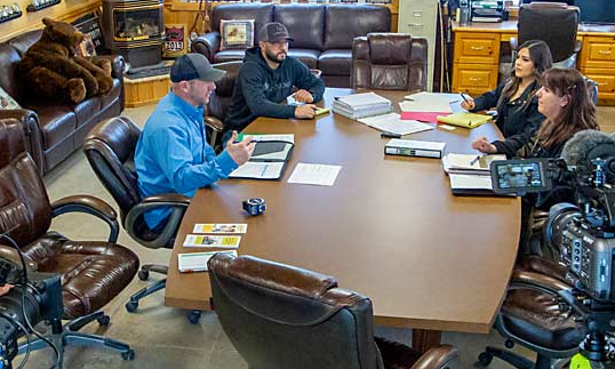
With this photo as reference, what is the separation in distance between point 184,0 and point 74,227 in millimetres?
4168

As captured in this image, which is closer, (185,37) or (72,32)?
(72,32)

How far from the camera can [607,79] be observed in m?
7.89

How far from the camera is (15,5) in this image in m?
6.91

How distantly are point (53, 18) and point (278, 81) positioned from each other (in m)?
3.32

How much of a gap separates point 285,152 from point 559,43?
408 centimetres

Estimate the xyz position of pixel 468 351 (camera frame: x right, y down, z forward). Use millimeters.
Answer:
(722, 751, 3746)

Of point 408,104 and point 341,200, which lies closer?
point 341,200

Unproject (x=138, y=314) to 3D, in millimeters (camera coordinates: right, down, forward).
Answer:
(-827, 639, 4071)

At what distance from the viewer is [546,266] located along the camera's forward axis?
346 centimetres

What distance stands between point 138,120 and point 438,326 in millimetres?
5320

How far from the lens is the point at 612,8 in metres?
8.05

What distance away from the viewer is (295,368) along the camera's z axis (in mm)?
2346

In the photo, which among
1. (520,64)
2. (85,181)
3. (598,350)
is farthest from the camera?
(85,181)

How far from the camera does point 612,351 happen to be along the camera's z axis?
1.68 m

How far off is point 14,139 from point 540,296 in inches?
94.0

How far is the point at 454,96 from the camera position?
546 cm

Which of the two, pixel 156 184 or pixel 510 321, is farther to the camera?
pixel 156 184

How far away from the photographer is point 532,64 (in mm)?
4485

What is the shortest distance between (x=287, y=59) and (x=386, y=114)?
2.35ft

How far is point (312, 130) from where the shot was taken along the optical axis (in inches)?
181

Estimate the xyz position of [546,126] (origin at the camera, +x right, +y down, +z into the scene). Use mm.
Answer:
(1123, -272, 3943)

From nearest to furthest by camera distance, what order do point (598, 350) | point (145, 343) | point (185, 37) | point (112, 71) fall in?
point (598, 350) < point (145, 343) < point (112, 71) < point (185, 37)
